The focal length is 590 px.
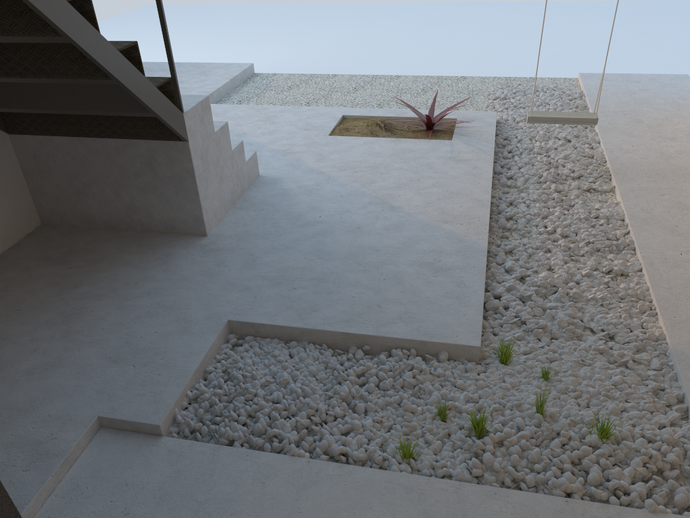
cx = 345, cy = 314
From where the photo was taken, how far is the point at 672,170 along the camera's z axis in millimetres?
4217

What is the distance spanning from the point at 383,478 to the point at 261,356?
35.3 inches

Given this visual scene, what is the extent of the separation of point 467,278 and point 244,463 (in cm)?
152

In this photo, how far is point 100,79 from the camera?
260cm

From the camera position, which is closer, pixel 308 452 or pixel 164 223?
pixel 308 452

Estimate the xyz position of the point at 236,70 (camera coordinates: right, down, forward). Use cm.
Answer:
(-126, -282, 687)

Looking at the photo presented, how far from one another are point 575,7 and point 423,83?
30.4 feet

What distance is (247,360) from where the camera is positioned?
2702 millimetres

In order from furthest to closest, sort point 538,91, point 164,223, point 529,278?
point 538,91
point 164,223
point 529,278

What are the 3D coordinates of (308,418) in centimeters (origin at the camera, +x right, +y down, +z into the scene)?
(-15, 42, 242)

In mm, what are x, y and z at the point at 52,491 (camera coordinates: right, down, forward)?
(-1055, 635, 2149)

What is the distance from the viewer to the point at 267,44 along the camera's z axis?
11.6 metres

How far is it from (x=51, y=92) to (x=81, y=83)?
7.3 inches

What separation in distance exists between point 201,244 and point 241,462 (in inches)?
65.3

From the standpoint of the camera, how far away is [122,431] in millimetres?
2377

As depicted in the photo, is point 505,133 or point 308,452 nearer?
point 308,452

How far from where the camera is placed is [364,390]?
256cm

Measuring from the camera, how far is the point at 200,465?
222cm

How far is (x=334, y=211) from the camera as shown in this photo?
3.78m

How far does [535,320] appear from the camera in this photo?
284 centimetres

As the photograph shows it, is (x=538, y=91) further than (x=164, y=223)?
Yes

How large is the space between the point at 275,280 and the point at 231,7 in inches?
586

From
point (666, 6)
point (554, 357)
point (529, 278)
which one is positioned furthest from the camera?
point (666, 6)
